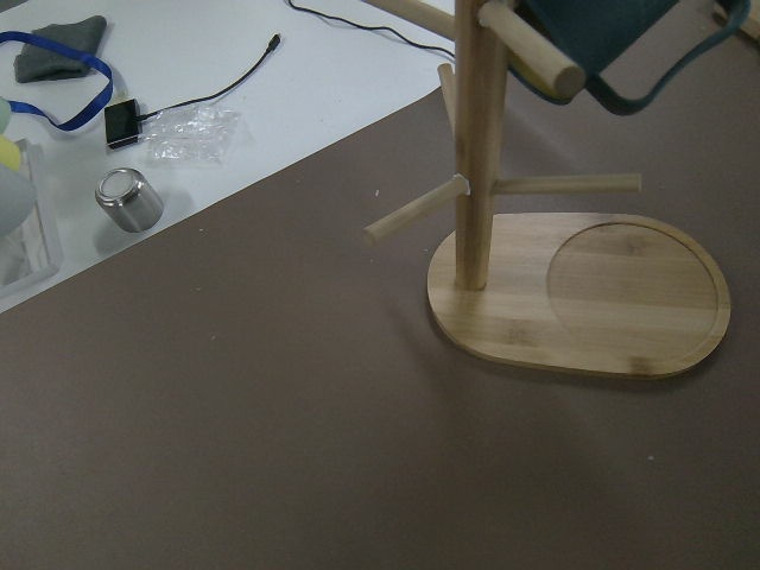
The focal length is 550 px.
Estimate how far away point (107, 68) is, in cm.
77.9
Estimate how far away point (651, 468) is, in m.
0.36
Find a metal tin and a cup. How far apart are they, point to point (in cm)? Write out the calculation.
Metal tin: at (128, 198), depth ≈ 59.6 cm
Cup: at (594, 36), depth ≈ 23.6 cm
Difference in the image plane ≈ 36.3 cm
Depth difference = 59.6 − 23.6 = 36.0 cm
Straight-line distance = √(difference in the image plane² + depth difference²) = √(36.3² + 36.0²) = 51.1 cm
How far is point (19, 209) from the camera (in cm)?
54.3
